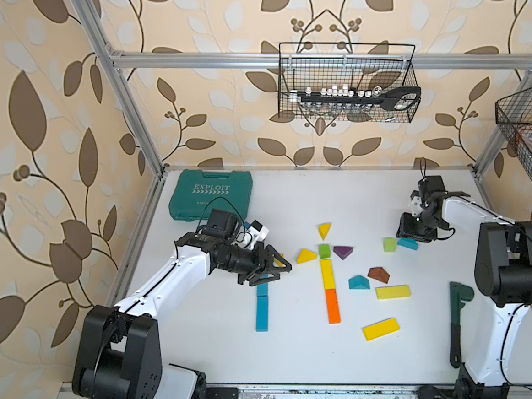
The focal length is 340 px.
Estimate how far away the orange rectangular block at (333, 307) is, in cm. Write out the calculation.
Physical size ≈ 9.5 cm
Edges: (330, 289), (336, 325)
Size in pixels = √((336 − 330)² + (325 − 289)²) = 36 px
Distance from the camera = focal length × physical size / size in pixels = 340 × 9.5 / 36 = 89.7 cm
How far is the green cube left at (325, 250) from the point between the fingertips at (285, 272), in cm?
22.9
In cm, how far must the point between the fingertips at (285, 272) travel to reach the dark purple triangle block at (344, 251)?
24.6
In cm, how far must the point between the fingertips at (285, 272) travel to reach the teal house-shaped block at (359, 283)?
24.0
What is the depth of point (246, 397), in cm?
77.1
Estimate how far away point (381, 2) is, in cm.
83.4
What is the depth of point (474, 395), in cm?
64.7
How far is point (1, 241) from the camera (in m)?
0.63
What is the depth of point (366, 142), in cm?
118.2
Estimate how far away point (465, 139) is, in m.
1.16
